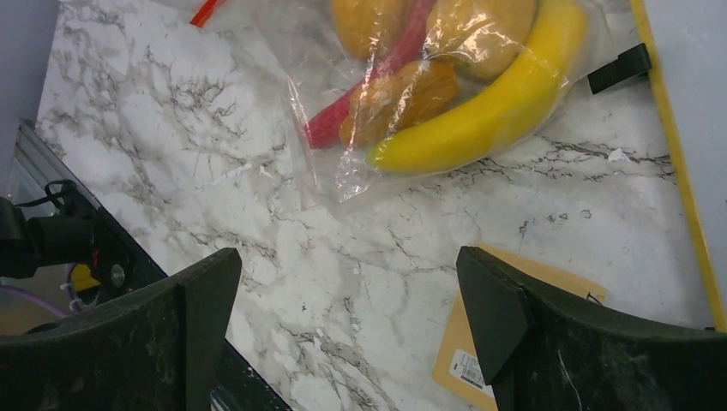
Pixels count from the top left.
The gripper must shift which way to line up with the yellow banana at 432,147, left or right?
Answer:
Looks like right.
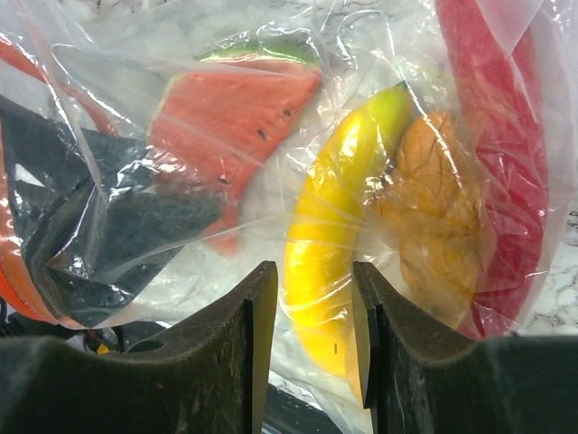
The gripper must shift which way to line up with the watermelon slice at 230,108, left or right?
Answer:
Looks like left.
